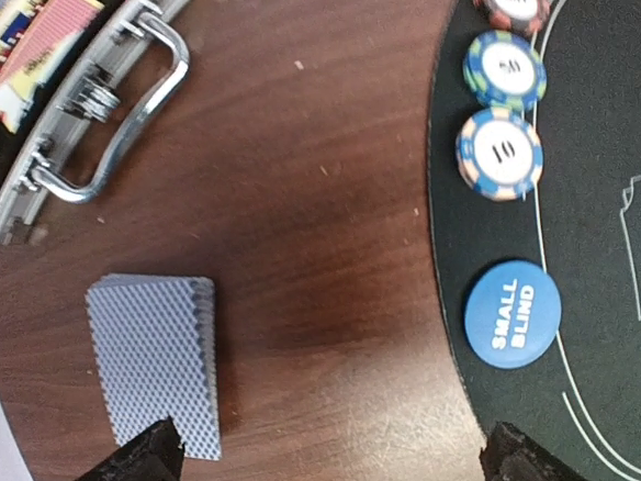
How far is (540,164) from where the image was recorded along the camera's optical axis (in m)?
0.142

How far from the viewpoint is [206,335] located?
158mm

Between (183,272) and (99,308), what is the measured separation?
47mm

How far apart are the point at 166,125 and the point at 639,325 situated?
27.1 cm

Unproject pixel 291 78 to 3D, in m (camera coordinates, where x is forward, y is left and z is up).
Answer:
(0.168, 0.014, 0.079)

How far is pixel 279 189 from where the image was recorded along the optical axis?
6.54 inches

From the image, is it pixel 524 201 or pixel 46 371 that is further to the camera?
pixel 46 371

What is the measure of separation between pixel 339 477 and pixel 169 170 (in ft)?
0.573

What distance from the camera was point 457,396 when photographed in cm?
15.3

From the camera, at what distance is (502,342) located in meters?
0.146

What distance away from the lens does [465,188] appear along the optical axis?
0.507ft

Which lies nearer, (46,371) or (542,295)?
(542,295)

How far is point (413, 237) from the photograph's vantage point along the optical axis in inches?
6.26

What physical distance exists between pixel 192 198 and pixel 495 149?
0.461 ft

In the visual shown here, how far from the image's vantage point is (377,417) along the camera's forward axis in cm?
15.7

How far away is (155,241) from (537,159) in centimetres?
18.4

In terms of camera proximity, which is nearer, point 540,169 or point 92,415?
point 540,169

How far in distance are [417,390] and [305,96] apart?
147mm

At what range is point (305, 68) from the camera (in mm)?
167

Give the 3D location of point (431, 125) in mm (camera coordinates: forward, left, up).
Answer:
(157, -50, 52)

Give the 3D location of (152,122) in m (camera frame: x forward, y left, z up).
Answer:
(0.175, 0.089, 0.063)
